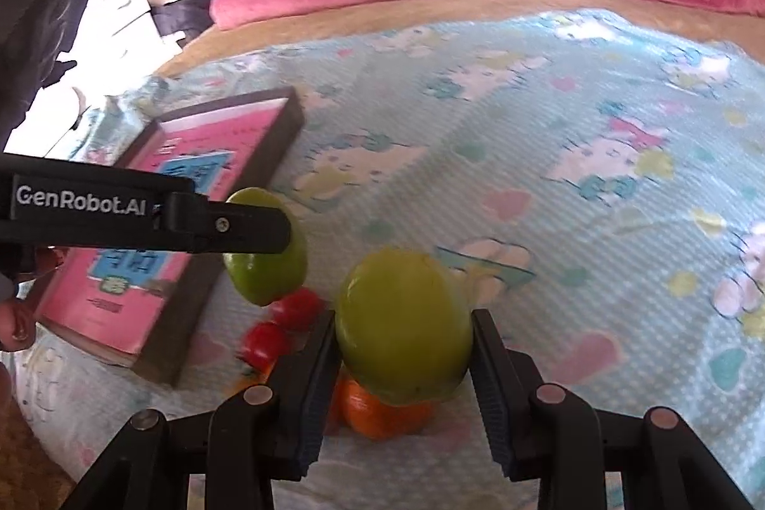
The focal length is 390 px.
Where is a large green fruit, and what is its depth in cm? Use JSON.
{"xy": [404, 332], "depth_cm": 10.3}
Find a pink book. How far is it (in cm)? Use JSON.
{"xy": [126, 307], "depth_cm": 24.6}
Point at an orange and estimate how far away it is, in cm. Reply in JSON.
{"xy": [372, 418], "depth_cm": 15.6}
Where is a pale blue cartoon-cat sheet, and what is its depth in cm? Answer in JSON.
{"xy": [658, 218], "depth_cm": 21.6}
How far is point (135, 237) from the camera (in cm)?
7.5
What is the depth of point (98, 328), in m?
0.235
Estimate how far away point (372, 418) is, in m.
0.156
